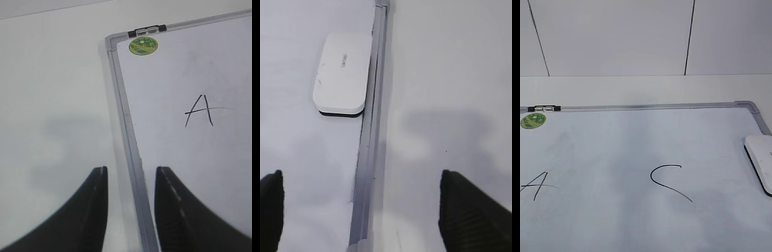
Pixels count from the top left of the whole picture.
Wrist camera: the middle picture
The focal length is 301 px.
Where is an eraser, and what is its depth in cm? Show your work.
Position in the image: (342, 74)
Edges: (318, 69), (368, 75)
Apparent span = √((368 − 318)² + (75 − 69)²) = 50 px
True span ≈ 6.1 cm
Depth = focal length × true span / apparent span = 301 × 6.1 / 50 = 36.7 cm
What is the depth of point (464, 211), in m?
0.10
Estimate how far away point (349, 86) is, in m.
0.35
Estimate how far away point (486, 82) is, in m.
0.41
